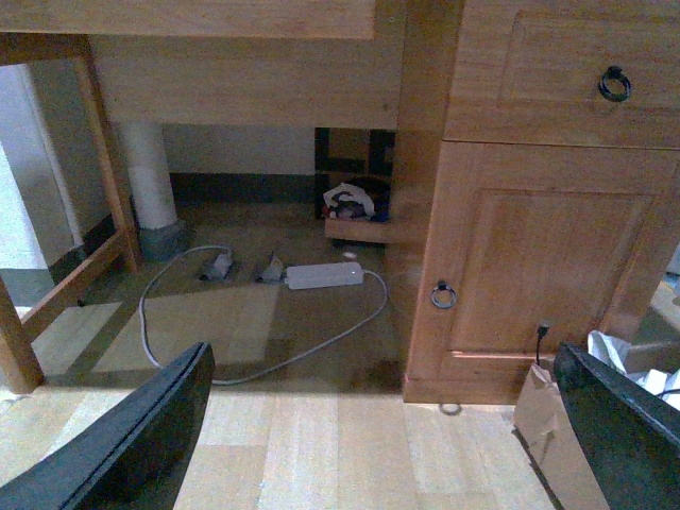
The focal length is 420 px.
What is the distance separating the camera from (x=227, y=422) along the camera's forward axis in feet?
2.555

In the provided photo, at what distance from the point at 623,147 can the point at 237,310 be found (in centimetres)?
85.2

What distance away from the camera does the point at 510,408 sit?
0.808 m

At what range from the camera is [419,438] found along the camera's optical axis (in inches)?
29.78

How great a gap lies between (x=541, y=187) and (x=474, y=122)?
144mm

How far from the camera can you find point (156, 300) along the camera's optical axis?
108.2 cm

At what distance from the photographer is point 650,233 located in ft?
2.083

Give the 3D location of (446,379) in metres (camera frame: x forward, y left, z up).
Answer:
(0.790, -0.199, -0.224)

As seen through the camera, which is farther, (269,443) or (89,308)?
(89,308)

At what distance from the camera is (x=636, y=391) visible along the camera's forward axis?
0.266 feet

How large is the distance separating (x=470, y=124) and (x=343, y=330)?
58.2 cm

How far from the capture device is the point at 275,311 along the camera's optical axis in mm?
1055

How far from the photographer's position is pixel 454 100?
54.3 centimetres

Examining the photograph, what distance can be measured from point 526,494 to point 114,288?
1.030 meters

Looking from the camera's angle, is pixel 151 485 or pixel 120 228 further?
pixel 120 228

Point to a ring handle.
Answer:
(614, 83)

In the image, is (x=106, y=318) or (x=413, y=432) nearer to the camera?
(x=413, y=432)

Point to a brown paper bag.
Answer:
[554, 424]

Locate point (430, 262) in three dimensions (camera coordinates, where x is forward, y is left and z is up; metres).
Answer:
(0.679, -0.145, -0.005)
